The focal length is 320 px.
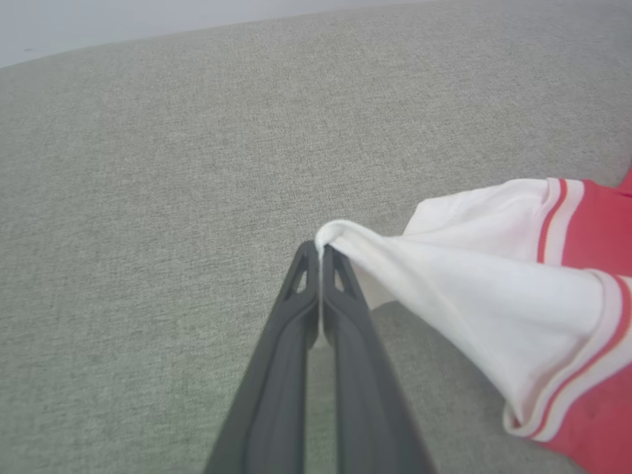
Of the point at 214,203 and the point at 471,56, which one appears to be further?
the point at 471,56

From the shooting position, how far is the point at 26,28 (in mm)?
465

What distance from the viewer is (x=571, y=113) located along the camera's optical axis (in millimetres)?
196

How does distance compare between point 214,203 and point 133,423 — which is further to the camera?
point 214,203

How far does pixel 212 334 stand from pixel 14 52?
64.0cm

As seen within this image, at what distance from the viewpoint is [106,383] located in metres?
0.14

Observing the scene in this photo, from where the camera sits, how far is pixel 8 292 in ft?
0.53

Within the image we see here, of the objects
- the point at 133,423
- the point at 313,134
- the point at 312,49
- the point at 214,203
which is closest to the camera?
the point at 133,423

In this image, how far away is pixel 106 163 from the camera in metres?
0.20

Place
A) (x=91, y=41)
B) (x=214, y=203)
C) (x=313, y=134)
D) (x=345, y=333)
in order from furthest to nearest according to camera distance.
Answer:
1. (x=91, y=41)
2. (x=313, y=134)
3. (x=214, y=203)
4. (x=345, y=333)

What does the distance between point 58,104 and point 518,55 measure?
1.192 ft

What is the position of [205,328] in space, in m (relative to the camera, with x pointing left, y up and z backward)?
(0.048, -0.040, -0.145)

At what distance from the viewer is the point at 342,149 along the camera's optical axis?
193 millimetres

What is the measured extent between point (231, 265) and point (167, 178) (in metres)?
0.07

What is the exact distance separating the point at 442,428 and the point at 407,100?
192 mm

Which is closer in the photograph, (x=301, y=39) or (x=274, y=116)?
(x=274, y=116)

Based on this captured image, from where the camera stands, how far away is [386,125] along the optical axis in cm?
20.1

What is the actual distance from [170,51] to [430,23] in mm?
237

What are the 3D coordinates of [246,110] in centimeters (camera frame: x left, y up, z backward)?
(4.7, 8.8, -22.2)

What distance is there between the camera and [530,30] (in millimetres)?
262

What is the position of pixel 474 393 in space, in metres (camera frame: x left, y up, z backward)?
(-0.064, -0.063, -0.126)

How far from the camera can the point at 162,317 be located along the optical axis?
0.488 feet

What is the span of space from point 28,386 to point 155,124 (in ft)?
0.54
